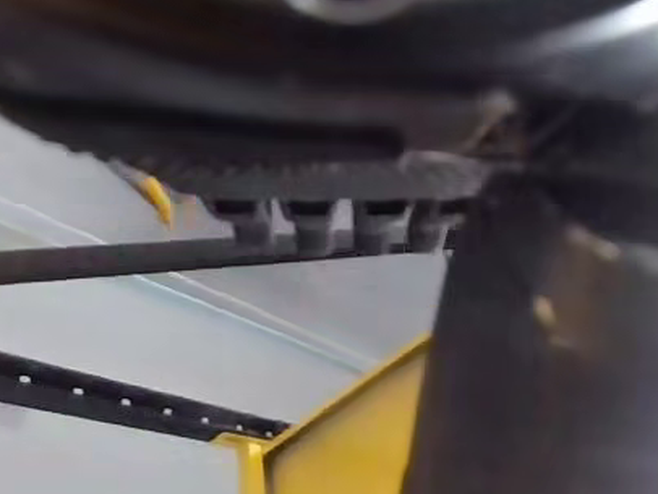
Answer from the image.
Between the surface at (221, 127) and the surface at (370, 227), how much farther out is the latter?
around 4.9 cm

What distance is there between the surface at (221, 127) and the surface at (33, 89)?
around 1.9 cm

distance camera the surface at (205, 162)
around 6.4 cm

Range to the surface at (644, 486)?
around 4.6 cm

